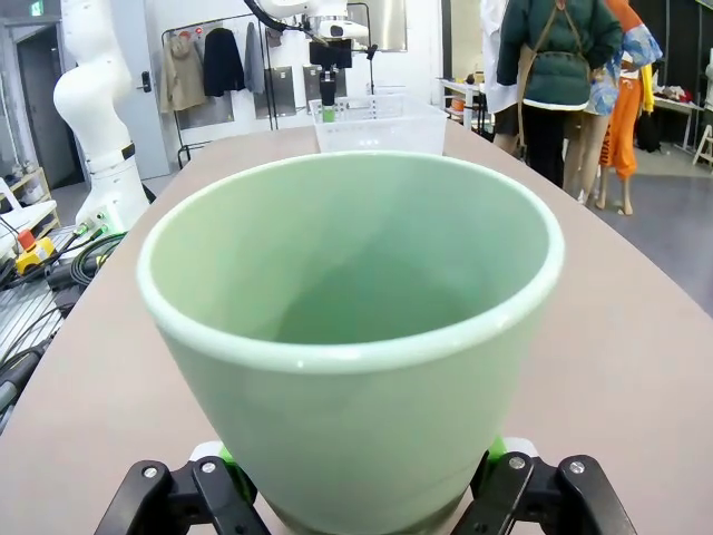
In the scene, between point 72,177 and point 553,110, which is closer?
point 553,110

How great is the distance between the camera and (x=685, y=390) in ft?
0.698

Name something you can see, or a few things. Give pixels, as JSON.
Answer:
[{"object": "mint cup", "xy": [357, 391]}]

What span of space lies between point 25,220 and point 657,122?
18.151 feet

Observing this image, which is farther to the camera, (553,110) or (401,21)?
(401,21)

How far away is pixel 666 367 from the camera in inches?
9.18

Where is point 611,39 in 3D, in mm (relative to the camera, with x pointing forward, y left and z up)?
(1348, -1152, 1110)

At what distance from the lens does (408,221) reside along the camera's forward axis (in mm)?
115

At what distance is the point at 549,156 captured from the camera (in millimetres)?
1712

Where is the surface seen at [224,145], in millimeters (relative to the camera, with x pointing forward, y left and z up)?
(824, 294, 303)

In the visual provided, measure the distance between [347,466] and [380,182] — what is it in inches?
3.03

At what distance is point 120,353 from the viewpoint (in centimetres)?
28.3

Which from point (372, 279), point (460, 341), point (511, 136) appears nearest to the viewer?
point (460, 341)

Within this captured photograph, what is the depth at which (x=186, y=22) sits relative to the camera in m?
3.026

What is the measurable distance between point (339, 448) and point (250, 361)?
23 millimetres

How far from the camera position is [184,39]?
10.061 feet

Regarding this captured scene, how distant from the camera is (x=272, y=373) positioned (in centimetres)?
5.3

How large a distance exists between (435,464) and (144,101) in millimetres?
4053
